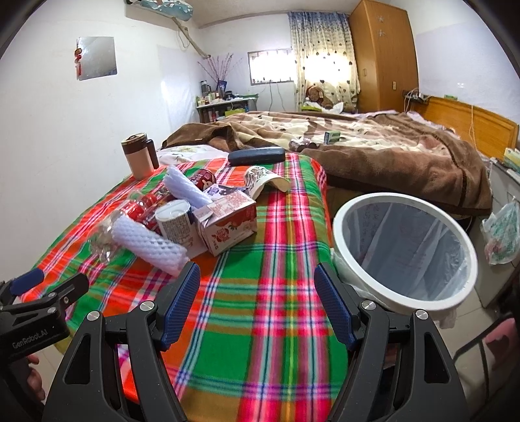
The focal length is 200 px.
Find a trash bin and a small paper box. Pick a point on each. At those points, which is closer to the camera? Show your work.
Trash bin: pixel (405, 255), depth ≈ 29.9 cm
Small paper box: pixel (226, 221), depth ≈ 22.2 cm
Compare the depths: 22.2 < 29.9
Closer to the camera: small paper box
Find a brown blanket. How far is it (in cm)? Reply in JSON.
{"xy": [383, 153], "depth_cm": 60.8}
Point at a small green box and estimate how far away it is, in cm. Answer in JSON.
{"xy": [331, 135], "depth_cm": 81.7}
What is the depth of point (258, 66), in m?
2.21
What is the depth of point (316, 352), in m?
0.13
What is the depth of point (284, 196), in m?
0.33
